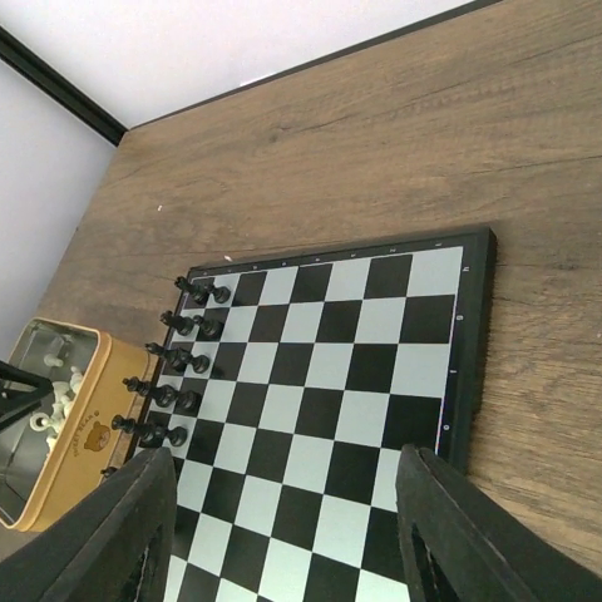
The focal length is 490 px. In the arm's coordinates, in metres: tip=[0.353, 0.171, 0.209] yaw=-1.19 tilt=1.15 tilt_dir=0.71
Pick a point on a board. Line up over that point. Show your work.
Board: pixel (348, 354)
Going straight down, the gripper lands at: (533, 567)
Gap right in the picture ≈ -0.076 m
Gap up in the picture ≈ 0.127 m
Picture right, in the arm's axes = (cos(yaw), sin(yaw)) = (cos(-1.19), sin(-1.19)) = (0.372, -0.928)
Picture up, in the arm's axes = (-sin(yaw), cos(yaw)) = (0.928, 0.372)
Move = gap right × picture right + gap up × picture up = -0.076 × (0.372, -0.928) + 0.127 × (0.928, 0.372) = (0.090, 0.118) m
Goal = tip + move = (0.353, 0.171) + (0.090, 0.118) = (0.443, 0.289) m
Distance to move = √(0.090² + 0.118²) = 0.148 m
Lined up to begin with (within 0.02 m)? 0.148 ≥ 0.02, so no
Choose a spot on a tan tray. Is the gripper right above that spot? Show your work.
Tan tray: pixel (35, 494)
Going straight down, the gripper lands at: (533, 567)
Gap right in the picture ≈ -0.357 m
Gap up in the picture ≈ 0.069 m
Picture right, in the arm's axes = (cos(yaw), sin(yaw)) = (cos(-1.19), sin(-1.19)) = (0.372, -0.928)
Picture up, in the arm's axes = (-sin(yaw), cos(yaw)) = (0.928, 0.372)
Move = gap right × picture right + gap up × picture up = -0.357 × (0.372, -0.928) + 0.069 × (0.928, 0.372) = (-0.069, 0.357) m
Goal = tip + move = (0.353, 0.171) + (-0.069, 0.357) = (0.284, 0.528) m
Distance to move = √((-0.069)² + 0.357²) = 0.364 m
Lined up (within 0.02 m)? 0.364 ≥ 0.02, so no
